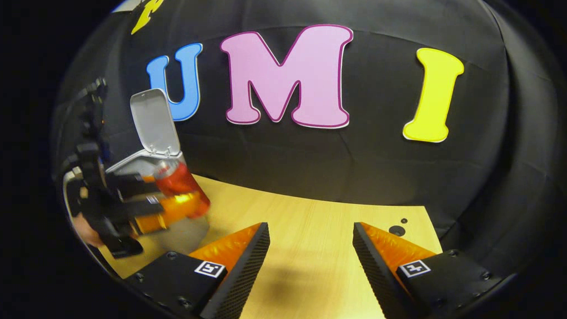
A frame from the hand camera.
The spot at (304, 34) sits 33.7 cm from the camera.
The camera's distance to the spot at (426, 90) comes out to 31.2 cm.
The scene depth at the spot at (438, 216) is 51.5 cm.
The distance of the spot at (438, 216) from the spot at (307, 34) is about 91.1 cm.
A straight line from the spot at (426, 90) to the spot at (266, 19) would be 48.4 cm long.
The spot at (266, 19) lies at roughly 33.6 cm from the camera.
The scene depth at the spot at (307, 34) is 33.5 cm.
